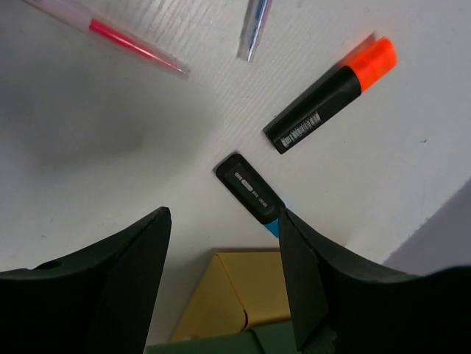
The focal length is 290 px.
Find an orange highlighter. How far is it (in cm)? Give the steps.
Pixel: (319, 103)
Edges: (270, 141), (393, 47)
Size in the image = sqrt((393 - 270)^2 + (141 - 47)^2) = 155 px
Actual size: about 10.5 cm
Distance from the camera = focal length * actual size / size in the image = 290 * 10.5 / 155 = 19.6 cm
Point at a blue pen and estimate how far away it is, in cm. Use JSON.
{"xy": [249, 47], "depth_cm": 17.1}
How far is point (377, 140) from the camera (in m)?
0.272
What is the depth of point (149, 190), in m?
0.201
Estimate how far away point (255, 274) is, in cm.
25.7
